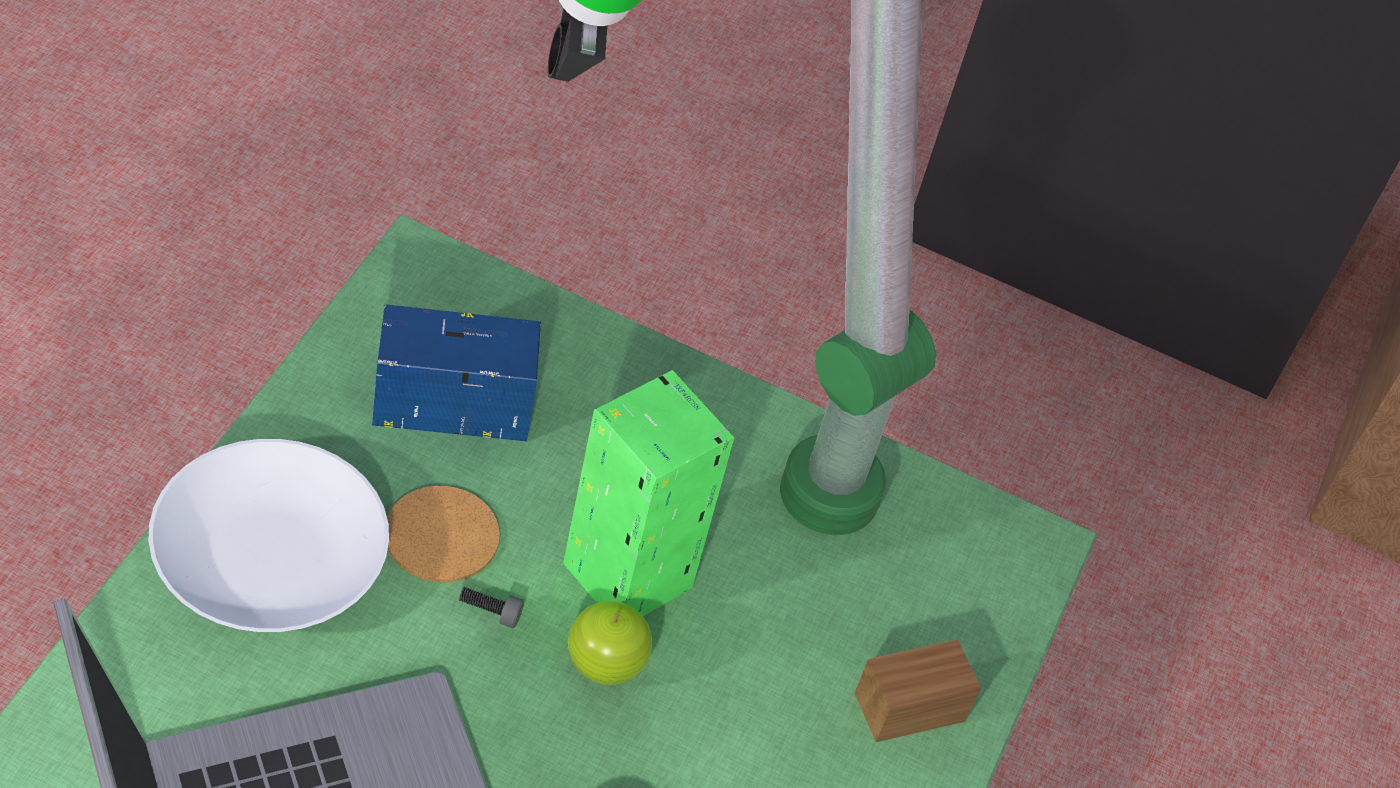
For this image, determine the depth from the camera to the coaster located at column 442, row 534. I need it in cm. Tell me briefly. Somewhere near 177 cm.
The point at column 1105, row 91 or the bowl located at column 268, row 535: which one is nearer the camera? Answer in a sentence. The bowl located at column 268, row 535 is nearer the lens.
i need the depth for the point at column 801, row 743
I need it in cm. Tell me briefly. That's 171 cm.
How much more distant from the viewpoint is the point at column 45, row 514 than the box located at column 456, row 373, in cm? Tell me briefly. by 70 cm
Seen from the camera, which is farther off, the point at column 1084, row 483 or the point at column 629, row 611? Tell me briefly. It would be the point at column 1084, row 483.
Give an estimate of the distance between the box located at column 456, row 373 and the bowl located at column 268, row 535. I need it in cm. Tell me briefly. They're about 19 cm apart.
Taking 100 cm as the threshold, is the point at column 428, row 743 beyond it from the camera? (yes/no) Yes
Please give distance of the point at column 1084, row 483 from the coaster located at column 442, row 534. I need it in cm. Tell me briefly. Looks like 117 cm.
